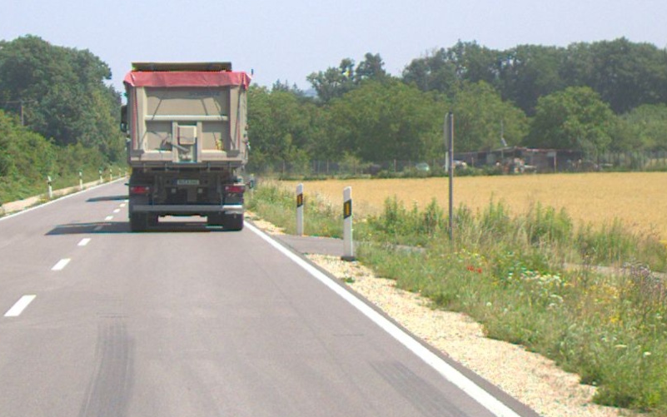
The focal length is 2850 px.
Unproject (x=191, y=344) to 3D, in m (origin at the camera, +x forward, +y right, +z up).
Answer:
(23.39, -1.17, -1.10)

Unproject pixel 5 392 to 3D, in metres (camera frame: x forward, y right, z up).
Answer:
(18.55, -2.14, -1.19)

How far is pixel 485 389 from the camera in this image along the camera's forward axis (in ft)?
62.7

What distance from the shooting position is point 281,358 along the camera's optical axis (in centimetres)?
2178

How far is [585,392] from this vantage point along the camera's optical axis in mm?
19859

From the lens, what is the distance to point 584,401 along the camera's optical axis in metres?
18.9

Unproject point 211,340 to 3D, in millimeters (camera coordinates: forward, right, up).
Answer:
(24012, -1026, -1099)

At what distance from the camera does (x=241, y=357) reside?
21.7 m

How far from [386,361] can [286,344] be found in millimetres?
2136

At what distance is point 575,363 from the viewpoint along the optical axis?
75.3ft

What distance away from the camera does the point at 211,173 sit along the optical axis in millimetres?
59905

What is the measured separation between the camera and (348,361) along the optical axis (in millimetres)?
21425

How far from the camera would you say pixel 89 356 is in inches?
861

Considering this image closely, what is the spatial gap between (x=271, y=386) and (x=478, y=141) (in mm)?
27411
